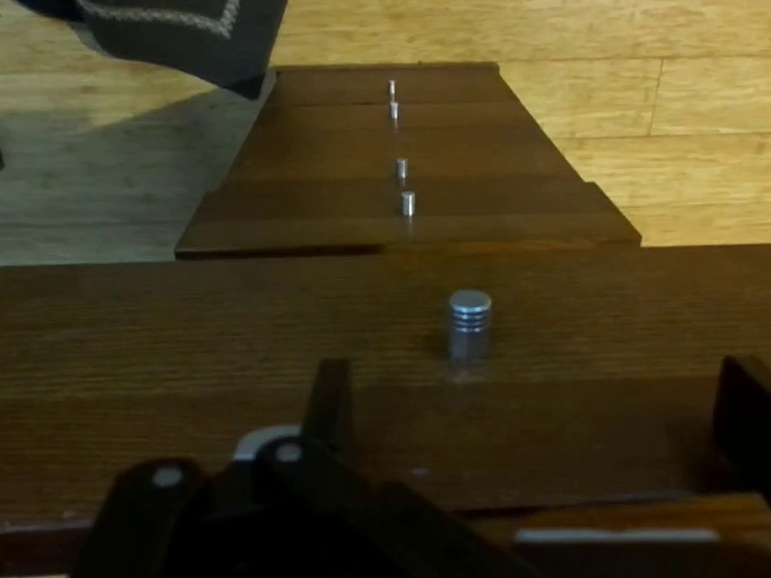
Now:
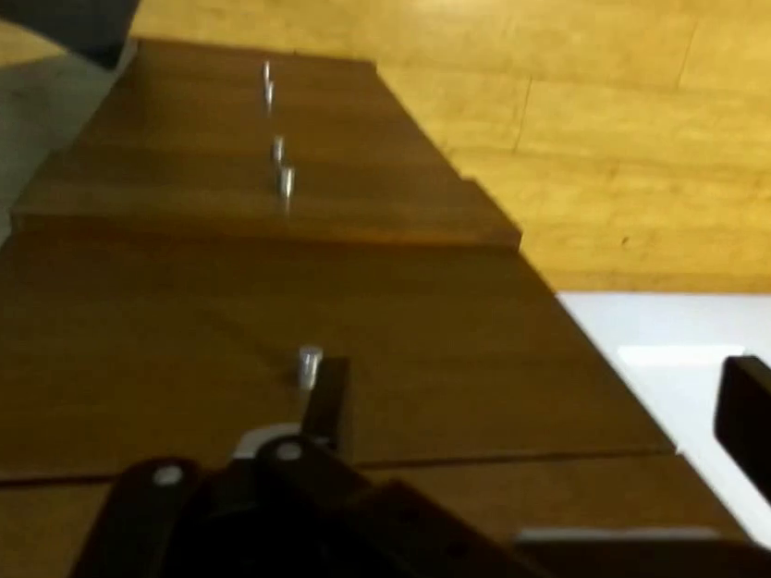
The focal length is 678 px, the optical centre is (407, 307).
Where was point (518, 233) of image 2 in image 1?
[637, 236]
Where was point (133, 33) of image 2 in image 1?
[272, 65]
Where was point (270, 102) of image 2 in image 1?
[396, 119]
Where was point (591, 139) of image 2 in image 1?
[733, 115]
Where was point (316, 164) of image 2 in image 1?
[437, 181]
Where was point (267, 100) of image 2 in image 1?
[393, 117]
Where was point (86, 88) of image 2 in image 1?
[236, 117]
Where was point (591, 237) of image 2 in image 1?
[738, 218]
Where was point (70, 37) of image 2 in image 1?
[218, 76]
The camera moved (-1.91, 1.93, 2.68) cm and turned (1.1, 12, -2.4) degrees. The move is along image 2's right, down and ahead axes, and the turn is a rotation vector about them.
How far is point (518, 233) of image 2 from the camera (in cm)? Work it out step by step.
Match in image 1: (637, 236)
Lens distortion: small
With the camera's turn undone = (637, 236) rotated by (-1.1, -12, 2.4) degrees = (489, 259)
Parallax in x = 489 - 518 = -29 px
Pixels from centre = 489 - 407 = 82 px
Depth = (focal length * move right - pixels from centre * move ahead) / parallax = (678 * (-1.91) - 82 * 2.68) / (-29) = (-1294.98 - 219.76) / (-29) = -1514.74 / (-29) = 52.2 cm
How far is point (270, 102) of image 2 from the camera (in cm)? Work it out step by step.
Match in image 1: (396, 119)
Lens distortion: small
With the camera's turn undone = (396, 119) rotated by (-1.1, -12, 2.4) degrees = (260, 125)
Parallax in y = 125 - 102 = 23 px
Pixels from centre = 125 - 307 = -182 px
Depth = (focal length * move down - pixels from centre * move ahead) / parallax = (678 * 1.93 - (-182) * 2.68) / 23 = (1308.54 - (-487.76)) / 23 = 1796.3 / 23 = 78.1 cm
